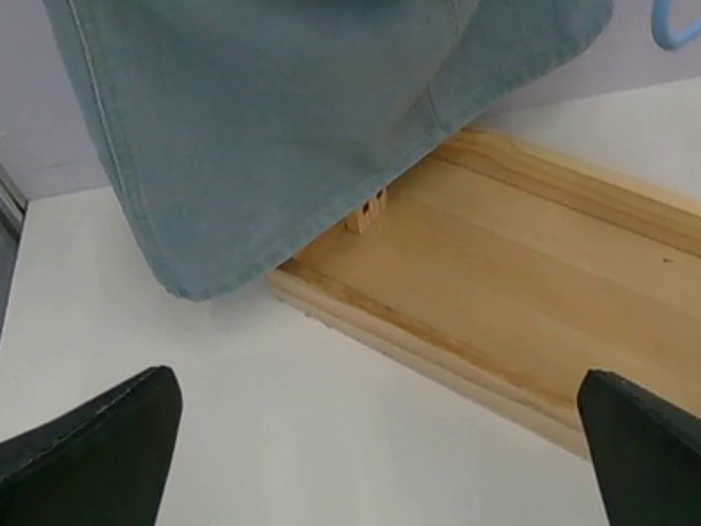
Of pixel column 262, row 369 and pixel column 294, row 139, the one in front from the camera's view is pixel column 294, row 139.
The z-distance from the camera to pixel column 245, row 7 is 384 mm.
Seen from the camera, pixel column 422, row 255 lies at a depth of 625 mm.
Comparing how far pixel column 625, row 326 and pixel column 160, row 117 are from the camera, the farther is pixel column 625, row 326.
The Euclidean distance from pixel column 160, row 117 to pixel column 294, row 139 measures 101 mm.
The camera's distance to pixel column 682, row 176 comes out to 651 mm.
Between pixel column 625, row 326 and pixel column 262, row 369, the distance is 301 mm.
